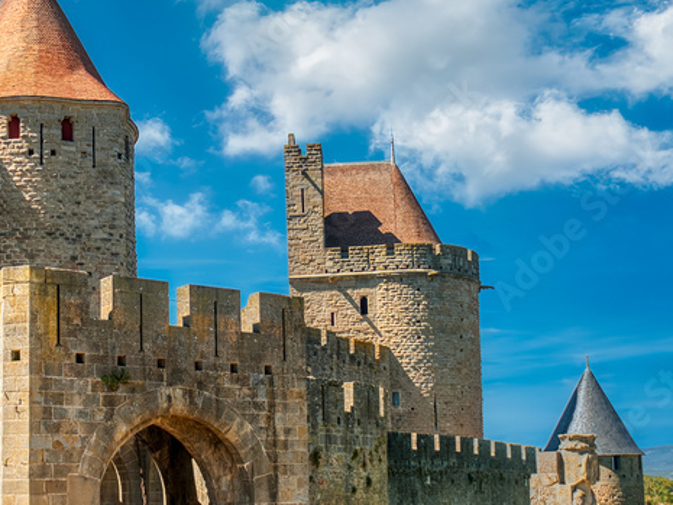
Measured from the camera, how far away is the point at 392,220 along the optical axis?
38.8 m

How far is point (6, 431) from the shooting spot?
533 inches

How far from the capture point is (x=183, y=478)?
61.3ft

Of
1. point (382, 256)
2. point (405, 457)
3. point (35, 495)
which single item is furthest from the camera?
point (382, 256)

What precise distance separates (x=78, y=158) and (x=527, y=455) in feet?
52.4

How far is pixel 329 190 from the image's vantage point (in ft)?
131

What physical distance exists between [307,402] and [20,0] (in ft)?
60.6

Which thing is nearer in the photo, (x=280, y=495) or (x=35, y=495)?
(x=35, y=495)

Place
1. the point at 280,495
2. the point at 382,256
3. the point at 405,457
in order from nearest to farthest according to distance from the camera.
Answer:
1. the point at 280,495
2. the point at 405,457
3. the point at 382,256

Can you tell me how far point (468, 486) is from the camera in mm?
28808

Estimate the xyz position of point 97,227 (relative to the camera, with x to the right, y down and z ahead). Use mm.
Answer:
(-6197, -632, 28447)

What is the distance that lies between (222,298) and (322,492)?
4783 millimetres

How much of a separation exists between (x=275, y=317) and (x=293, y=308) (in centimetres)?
33

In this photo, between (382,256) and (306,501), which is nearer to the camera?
(306,501)

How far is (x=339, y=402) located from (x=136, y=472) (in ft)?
13.2

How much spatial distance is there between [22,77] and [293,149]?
1193 centimetres

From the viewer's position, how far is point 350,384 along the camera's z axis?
20.5m

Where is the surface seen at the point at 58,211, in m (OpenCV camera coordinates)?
(-7.13, -1.03, 28.03)

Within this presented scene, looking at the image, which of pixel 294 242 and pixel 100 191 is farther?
pixel 294 242

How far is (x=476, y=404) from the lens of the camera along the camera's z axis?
38396 millimetres

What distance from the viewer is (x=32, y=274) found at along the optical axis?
13.8 meters

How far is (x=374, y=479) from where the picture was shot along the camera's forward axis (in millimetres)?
20709

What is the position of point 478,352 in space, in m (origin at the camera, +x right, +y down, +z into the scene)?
(4.81, 3.41, 38.96)
